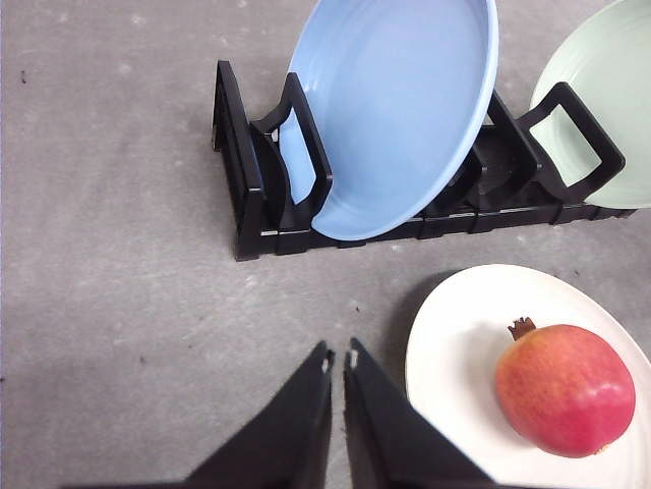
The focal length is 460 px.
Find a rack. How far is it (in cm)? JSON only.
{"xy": [507, 183], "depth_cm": 40.6}
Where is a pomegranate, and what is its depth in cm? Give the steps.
Location: (564, 384)
Edges: (545, 451), (584, 329)
Span in pixels = sqrt((584 - 545)^2 + (451 - 329)^2) = 128 px
Real span: about 7.6 cm
Depth = focal length * real span / span in pixels = 460 * 7.6 / 128 = 27.3 cm
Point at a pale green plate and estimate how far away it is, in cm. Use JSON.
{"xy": [602, 60], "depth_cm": 45.5}
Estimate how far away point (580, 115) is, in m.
0.429
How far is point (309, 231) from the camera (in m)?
0.341
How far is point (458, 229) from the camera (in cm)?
40.7
